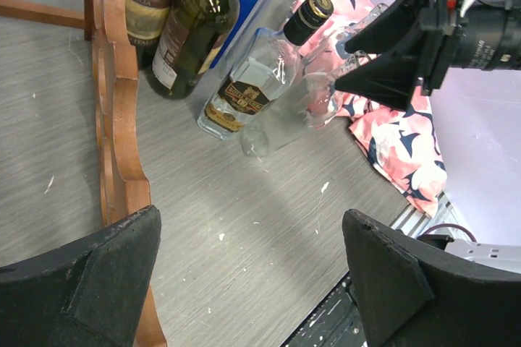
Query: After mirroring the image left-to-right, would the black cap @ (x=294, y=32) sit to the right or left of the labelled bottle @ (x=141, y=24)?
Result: Left
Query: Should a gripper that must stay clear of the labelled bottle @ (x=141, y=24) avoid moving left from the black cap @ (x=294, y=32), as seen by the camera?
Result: Yes
